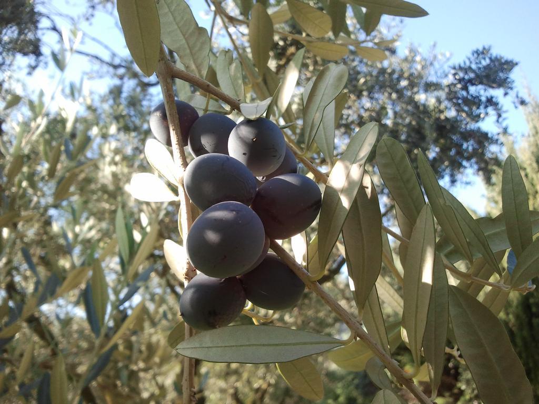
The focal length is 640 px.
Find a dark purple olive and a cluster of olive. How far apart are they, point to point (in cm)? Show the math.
Dark purple olive: at (225, 240), depth ≈ 18.6 cm
Cluster of olive: at (232, 214), depth ≈ 18.9 cm
Offset in the image plane ≈ 0.8 cm
Depth offset = 18.9 - 18.6 = 0.3 cm
Distance = sqrt(offset in the image plane^2 + depth offset^2) = sqrt(0.8^2 + 0.3^2) = 0.9 cm
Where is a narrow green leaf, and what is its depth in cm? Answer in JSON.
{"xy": [255, 344], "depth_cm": 19.1}
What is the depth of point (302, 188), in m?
0.205
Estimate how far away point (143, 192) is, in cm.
26.6
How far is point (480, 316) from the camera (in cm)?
21.2
